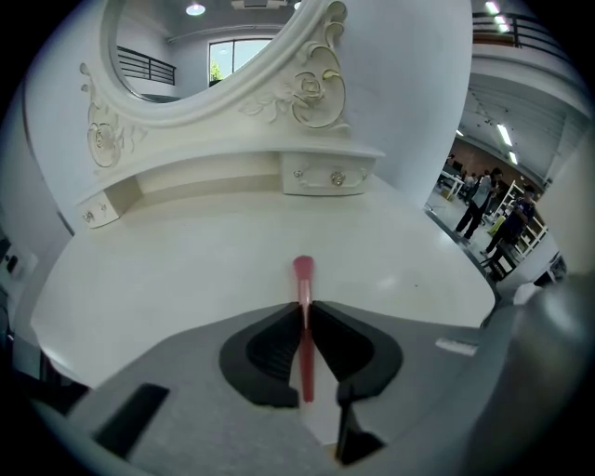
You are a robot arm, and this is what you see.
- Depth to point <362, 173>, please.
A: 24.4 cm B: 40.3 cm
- A
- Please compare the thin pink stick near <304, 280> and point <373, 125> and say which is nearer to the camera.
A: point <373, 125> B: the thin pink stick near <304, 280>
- B
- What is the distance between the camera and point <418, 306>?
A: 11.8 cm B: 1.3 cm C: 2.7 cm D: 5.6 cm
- A
